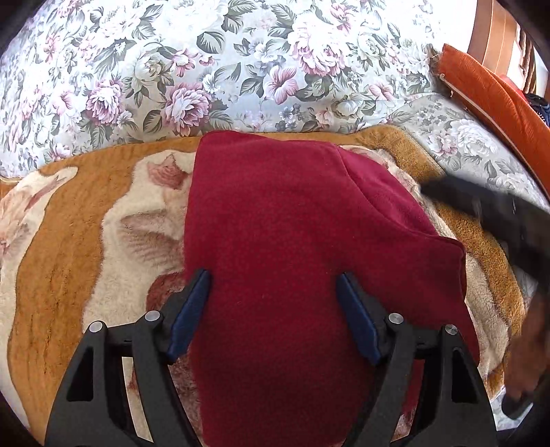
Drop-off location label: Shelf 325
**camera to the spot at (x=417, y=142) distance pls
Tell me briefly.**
Depth: 284mm.

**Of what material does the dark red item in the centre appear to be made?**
Soft, fleece-like fabric

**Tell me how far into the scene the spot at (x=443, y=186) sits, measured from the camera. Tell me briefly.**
Close to 84mm.

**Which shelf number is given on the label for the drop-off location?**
Shelf 325

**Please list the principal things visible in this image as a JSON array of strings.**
["dark red fabric item", "floral upholstered seat", "brown and cream patterned cover", "black gripper with two fingers", "orange-red item", "blurred dark object at the right edge"]

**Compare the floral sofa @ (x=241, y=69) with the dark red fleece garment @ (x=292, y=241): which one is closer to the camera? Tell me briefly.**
The dark red fleece garment, by the look of it.

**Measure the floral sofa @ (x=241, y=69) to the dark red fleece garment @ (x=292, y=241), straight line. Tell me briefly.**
Roughly 294mm.

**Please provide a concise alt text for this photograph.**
A two-fingered gripper reaches towards a dark red piece of fabric on a floral-patterned seat.

